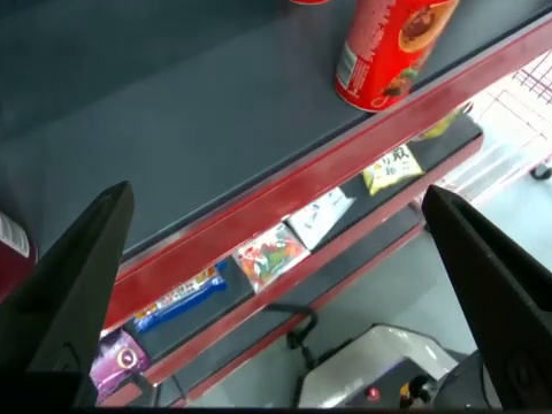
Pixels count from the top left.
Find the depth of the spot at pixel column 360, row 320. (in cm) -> 123.2 cm.
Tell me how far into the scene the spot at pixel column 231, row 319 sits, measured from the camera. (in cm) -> 65.7 cm.
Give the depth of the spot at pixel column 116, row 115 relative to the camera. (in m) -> 0.307 m.
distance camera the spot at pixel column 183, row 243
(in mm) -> 264 mm.
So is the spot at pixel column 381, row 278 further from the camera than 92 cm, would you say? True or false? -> True.
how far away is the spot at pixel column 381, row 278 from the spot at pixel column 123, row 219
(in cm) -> 127.5 cm.
